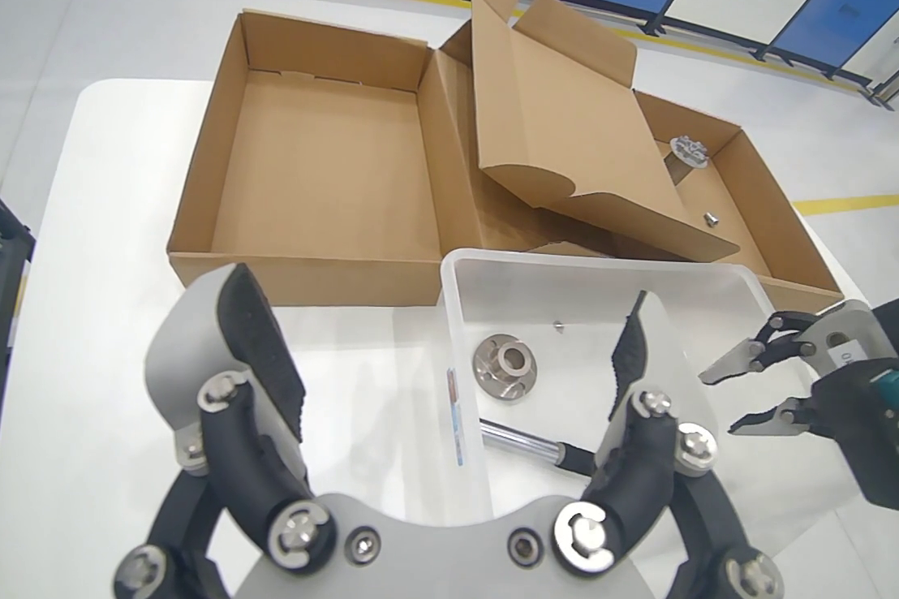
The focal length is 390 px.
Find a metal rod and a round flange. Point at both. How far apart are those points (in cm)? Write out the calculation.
Metal rod: pixel (510, 439), depth ≈ 29.7 cm
Round flange: pixel (503, 362), depth ≈ 32.4 cm
Offset in the image plane ≈ 5.4 cm
Depth offset = 32.4 − 29.7 = 2.7 cm
Total distance = √(offset in the image plane² + depth offset²) = √(5.4² + 2.7²) = 6.0 cm
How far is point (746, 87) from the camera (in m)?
2.448
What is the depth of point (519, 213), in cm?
35.3
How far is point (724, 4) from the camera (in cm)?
237.8
